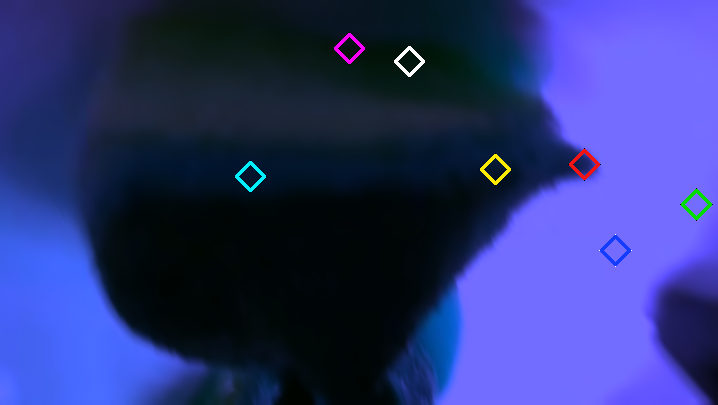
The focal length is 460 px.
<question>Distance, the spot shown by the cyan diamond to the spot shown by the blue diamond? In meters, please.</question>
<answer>0.084m</answer>
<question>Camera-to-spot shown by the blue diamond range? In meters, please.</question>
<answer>0.106m</answer>
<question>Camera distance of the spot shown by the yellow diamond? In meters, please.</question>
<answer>0.078m</answer>
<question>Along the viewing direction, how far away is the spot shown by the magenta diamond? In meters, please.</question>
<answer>0.071m</answer>
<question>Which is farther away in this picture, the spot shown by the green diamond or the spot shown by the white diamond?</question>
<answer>the spot shown by the green diamond</answer>
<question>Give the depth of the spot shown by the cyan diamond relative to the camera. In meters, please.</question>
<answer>0.070m</answer>
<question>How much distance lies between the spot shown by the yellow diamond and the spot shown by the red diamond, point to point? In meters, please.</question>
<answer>0.023m</answer>
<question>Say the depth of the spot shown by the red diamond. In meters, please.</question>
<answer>0.089m</answer>
